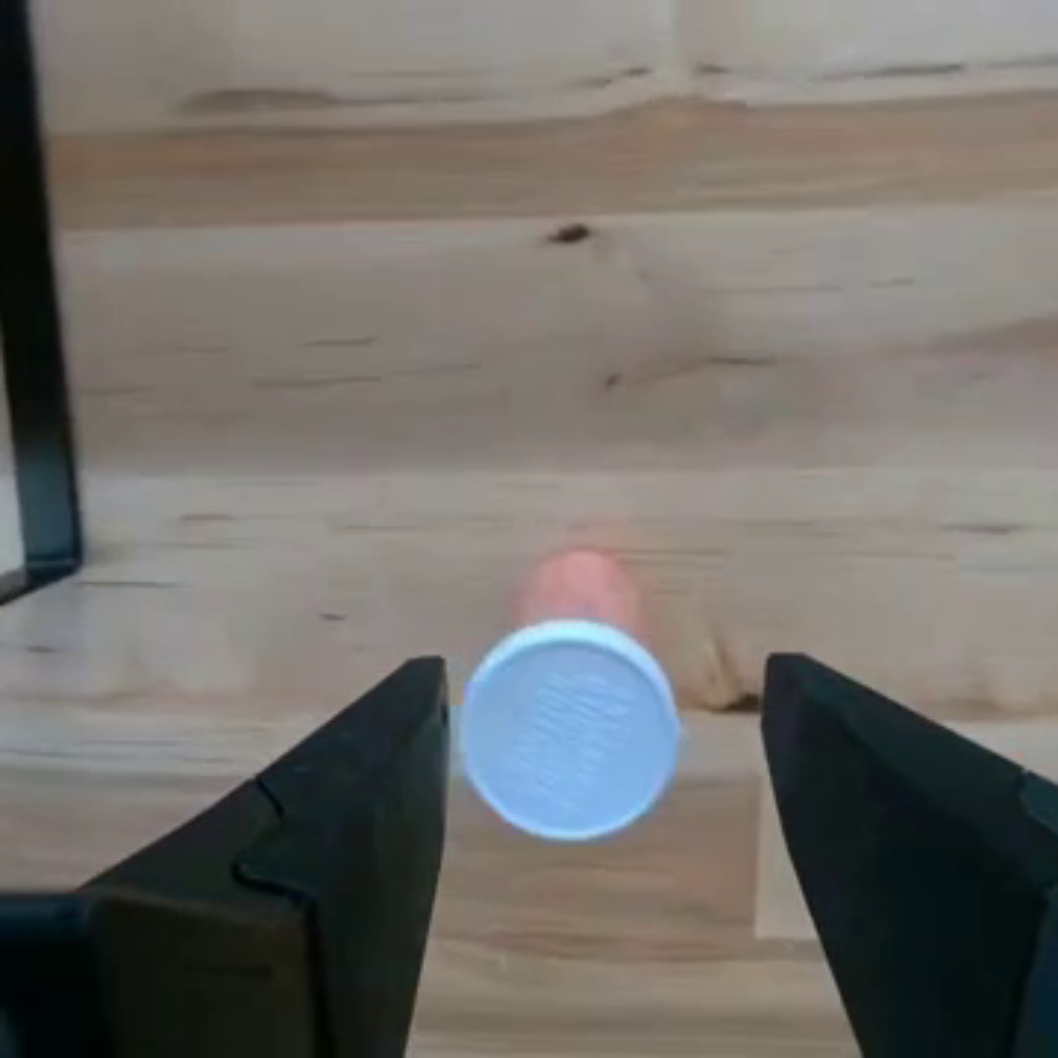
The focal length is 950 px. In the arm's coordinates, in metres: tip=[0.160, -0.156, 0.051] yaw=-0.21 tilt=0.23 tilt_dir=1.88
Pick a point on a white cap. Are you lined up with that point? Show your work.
White cap: pixel (571, 721)
Going straight down, the gripper lands at: (621, 690)
Error right in the image ~ -0.005 m
Error up in the image ~ -0.003 m
Image right, in the arm's axes = (cos(yaw), sin(yaw)) = (cos(-0.21), sin(-0.21)) = (0.978, -0.208)
Image up, in the arm's axes = (-sin(yaw), cos(yaw)) = (0.208, 0.978)
Move = error right * image right + error up * image up = -0.005 * (0.978, -0.208) + (-0.003) * (0.208, 0.978) = (-0.006, -0.002) m
Goal = tip + move = (0.160, -0.156) + (-0.006, -0.002) = (0.154, -0.158) m
Length of the move = sqrt((-0.006)**2 + (-0.002)**2) = 0.006 m
Lined up (within 0.02 m)? 0.006 < 0.02, so yes
